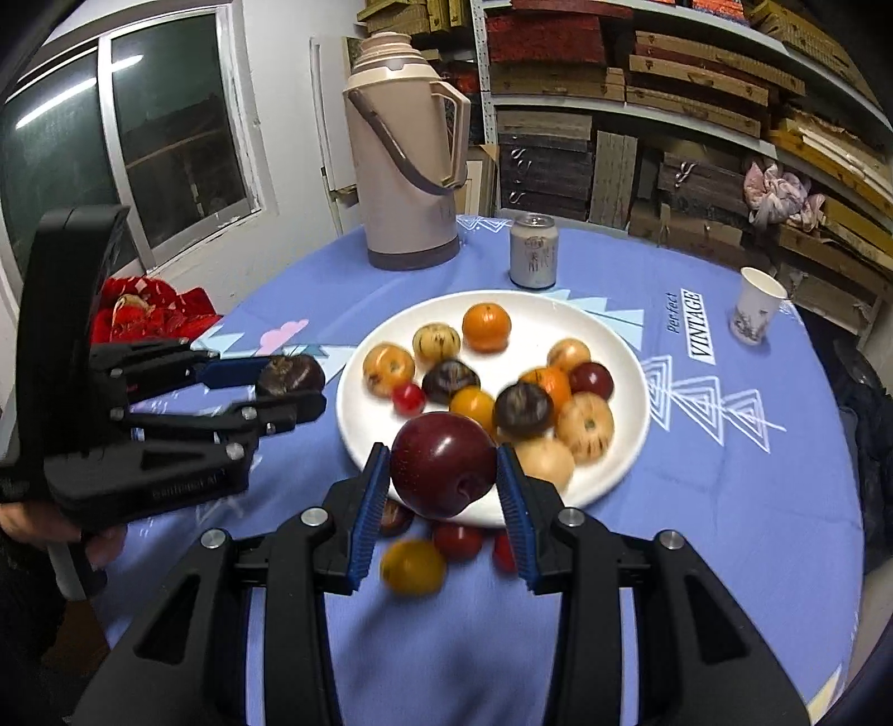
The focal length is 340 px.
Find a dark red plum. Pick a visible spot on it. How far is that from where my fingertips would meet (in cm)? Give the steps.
Where the fingertips would meet: at (444, 462), depth ≈ 12.9 cm
Dark red plum: at (442, 464), depth ≈ 10.9 cm
Forward = object depth - fingertip depth = 10.9 - 12.9 = -2.0 cm
Right of the fingertips ≈ -0.1 cm
Down from the fingertips ≈ -0.5 cm
Straight-line distance = √(forward² + right² + down²) = √((-2.0)² + (-0.1)² + (-0.5)²) = 2.1 cm
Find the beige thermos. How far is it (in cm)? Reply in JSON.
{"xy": [405, 151], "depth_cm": 40.0}
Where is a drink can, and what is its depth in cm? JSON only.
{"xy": [533, 252], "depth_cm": 40.4}
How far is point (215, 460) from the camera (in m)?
0.097
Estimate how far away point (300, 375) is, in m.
0.173
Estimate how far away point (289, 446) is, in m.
0.280
